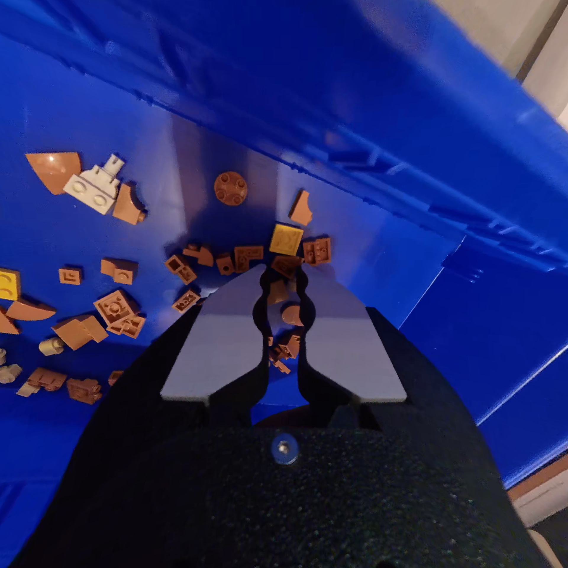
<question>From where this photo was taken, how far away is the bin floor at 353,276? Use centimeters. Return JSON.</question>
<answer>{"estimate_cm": 16.2}</answer>
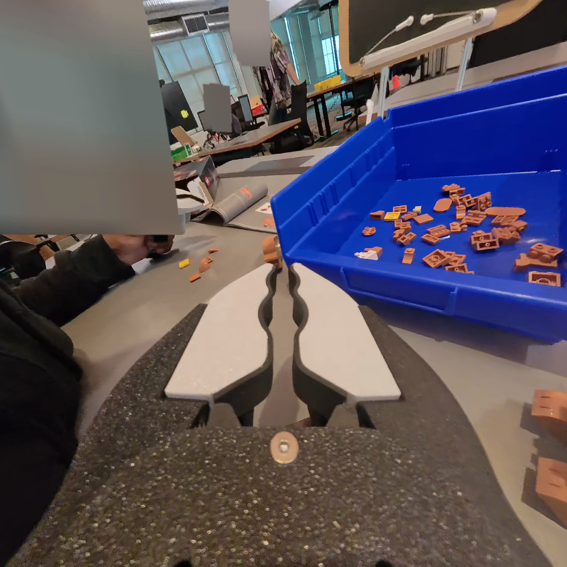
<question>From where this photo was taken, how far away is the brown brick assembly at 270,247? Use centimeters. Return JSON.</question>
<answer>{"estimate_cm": 28.9}</answer>
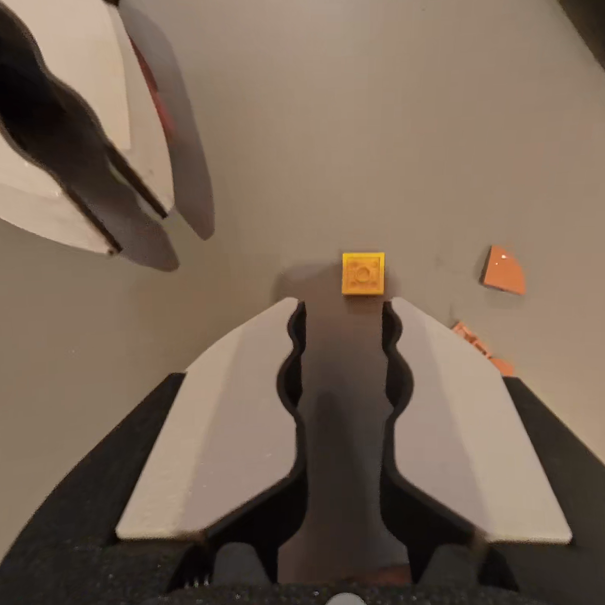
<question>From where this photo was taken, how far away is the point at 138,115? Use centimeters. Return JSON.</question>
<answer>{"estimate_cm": 13.0}</answer>
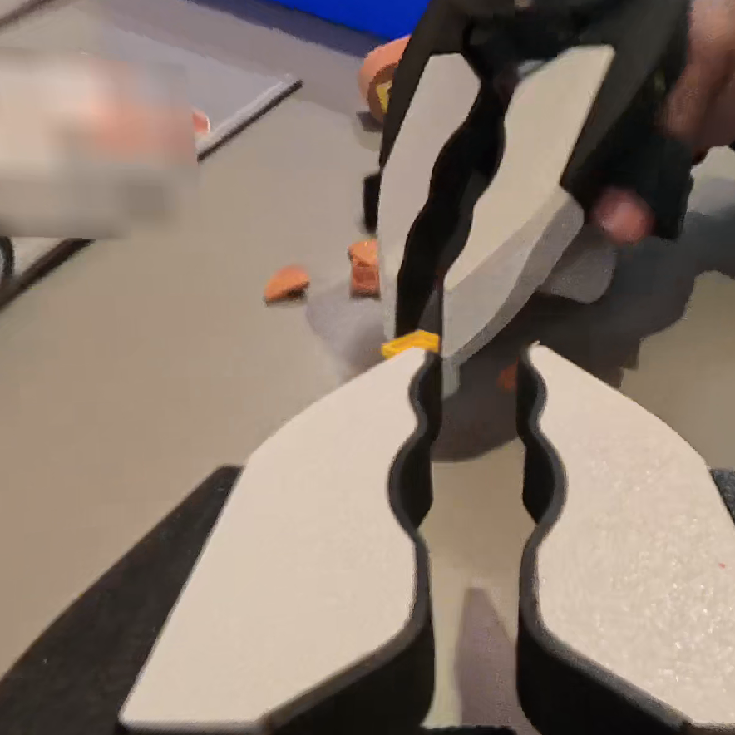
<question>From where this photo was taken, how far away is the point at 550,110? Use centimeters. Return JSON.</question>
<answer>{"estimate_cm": 18.0}</answer>
